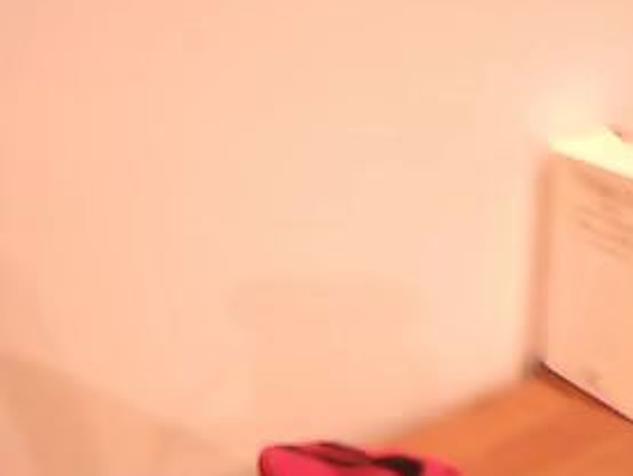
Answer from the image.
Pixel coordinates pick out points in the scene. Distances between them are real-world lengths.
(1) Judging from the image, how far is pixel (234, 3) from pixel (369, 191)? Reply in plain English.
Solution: Around 12.4 centimeters.
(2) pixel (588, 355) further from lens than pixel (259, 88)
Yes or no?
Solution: Yes
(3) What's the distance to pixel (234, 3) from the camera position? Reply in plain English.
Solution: Around 45.2 centimeters.
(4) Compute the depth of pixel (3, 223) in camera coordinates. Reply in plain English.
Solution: I'd estimate 42.8 centimeters.
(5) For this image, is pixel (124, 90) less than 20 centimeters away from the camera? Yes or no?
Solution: No
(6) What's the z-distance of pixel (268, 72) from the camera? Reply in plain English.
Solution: Roughly 47.2 centimeters.
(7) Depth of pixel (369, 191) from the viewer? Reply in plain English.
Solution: 52.7 centimeters or so.
